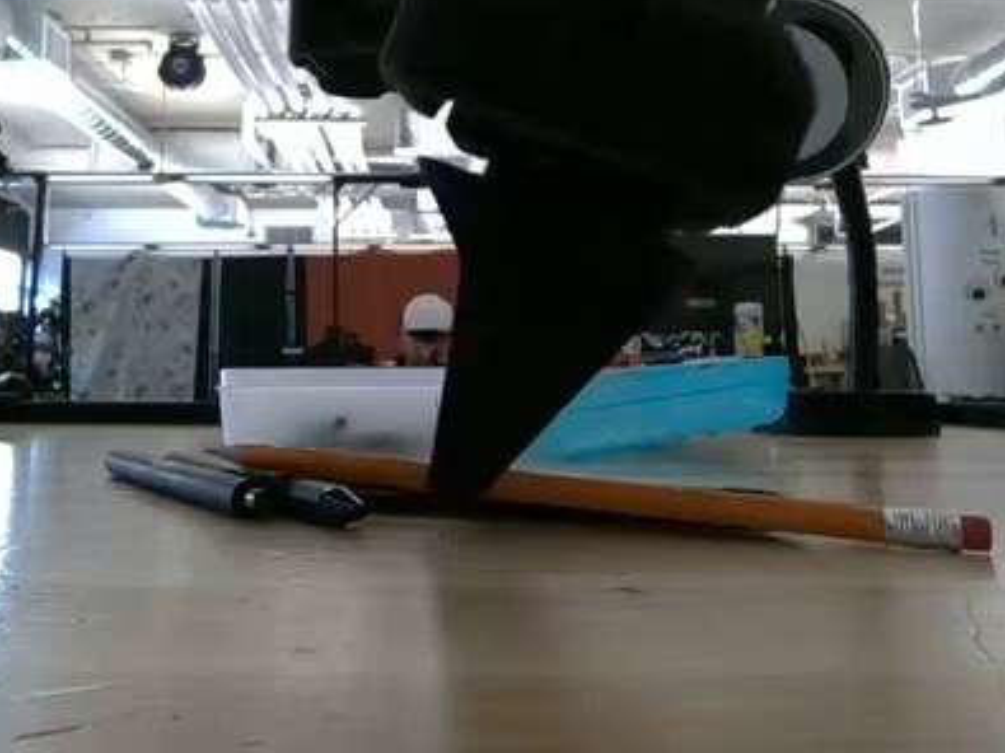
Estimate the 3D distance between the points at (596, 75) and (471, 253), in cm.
6.6
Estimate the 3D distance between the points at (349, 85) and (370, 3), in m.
0.048
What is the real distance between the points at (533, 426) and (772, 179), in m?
0.086
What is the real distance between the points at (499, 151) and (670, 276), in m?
0.041
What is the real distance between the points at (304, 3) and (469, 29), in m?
0.090
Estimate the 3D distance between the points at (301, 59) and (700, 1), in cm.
11.7
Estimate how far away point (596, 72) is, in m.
0.113
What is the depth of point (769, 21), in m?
0.111
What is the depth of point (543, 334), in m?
0.178
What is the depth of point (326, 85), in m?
0.227
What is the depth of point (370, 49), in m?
0.200
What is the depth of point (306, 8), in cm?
19.2
